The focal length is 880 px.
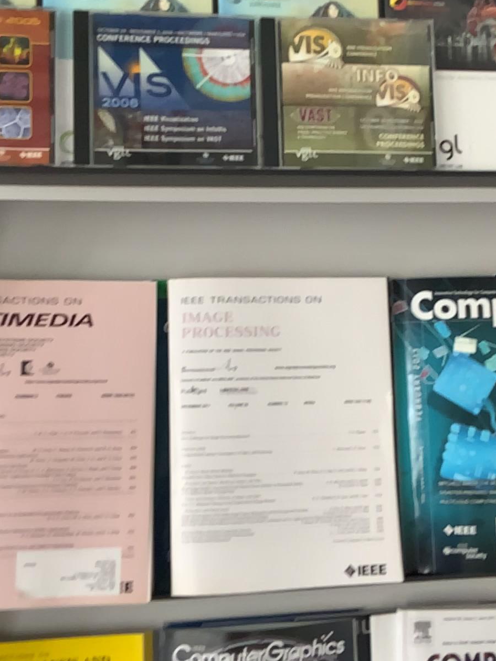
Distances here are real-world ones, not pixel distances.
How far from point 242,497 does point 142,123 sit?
0.34 metres

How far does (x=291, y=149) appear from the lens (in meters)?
0.68

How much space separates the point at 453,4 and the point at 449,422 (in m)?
0.38

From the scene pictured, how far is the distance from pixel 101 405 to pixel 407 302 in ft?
0.98

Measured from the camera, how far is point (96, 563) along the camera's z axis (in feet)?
2.55

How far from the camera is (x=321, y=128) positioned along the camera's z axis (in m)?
0.68

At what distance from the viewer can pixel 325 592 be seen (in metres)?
0.94

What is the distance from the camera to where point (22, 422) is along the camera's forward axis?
0.78 metres

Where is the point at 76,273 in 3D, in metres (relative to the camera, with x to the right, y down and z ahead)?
(-0.16, -0.05, 0.83)

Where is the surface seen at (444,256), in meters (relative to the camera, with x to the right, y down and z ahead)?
(0.19, -0.07, 0.86)

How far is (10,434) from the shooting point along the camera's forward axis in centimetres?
78

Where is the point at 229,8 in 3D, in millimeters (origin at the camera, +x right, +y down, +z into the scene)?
(-15, -258, 690)

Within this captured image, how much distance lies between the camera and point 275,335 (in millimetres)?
806

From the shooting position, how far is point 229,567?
0.79m

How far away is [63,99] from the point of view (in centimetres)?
67

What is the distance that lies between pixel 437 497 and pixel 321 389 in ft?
0.49

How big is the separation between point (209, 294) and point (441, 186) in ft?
0.75

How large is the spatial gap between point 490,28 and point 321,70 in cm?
15
